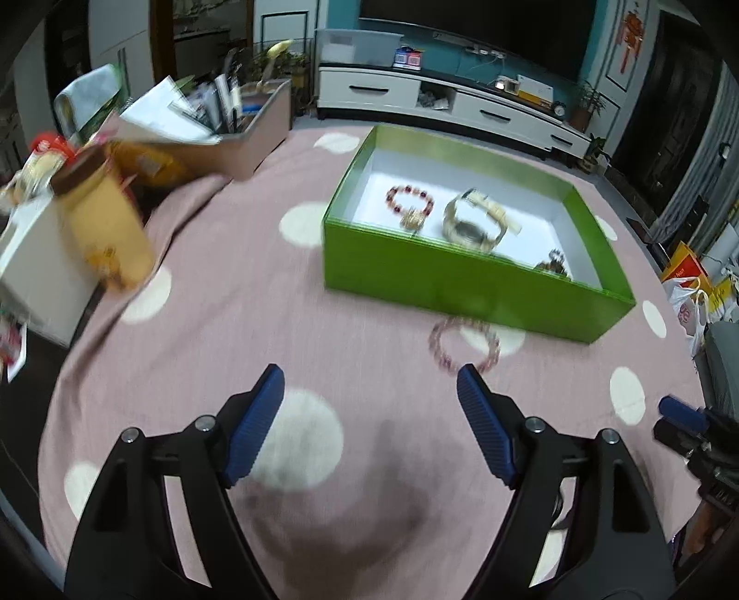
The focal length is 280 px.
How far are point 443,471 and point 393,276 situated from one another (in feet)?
0.471

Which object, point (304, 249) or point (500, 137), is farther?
point (500, 137)

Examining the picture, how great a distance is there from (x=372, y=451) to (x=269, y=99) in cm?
42.1

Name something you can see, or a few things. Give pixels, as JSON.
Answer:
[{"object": "yellow jar", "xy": [108, 221]}, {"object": "watch", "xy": [470, 221]}]

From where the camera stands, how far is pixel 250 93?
0.321 metres

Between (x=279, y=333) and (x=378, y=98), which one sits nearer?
(x=279, y=333)

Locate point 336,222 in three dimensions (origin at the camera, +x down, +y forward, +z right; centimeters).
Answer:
(-4.5, 17.8, -2.1)

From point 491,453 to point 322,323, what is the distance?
16.4 cm

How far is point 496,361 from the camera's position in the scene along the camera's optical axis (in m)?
0.210

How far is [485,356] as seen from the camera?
0.698 ft

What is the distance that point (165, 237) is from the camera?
23.9 centimetres

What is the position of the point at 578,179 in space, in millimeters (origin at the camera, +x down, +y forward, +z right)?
(-260, 483, 478)

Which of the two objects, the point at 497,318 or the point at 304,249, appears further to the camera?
the point at 304,249

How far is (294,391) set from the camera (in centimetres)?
18.2

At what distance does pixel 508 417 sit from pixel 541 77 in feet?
8.102

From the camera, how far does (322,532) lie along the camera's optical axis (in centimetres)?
12.5

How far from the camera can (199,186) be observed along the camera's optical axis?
0.917 ft

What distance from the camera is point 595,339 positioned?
218 millimetres
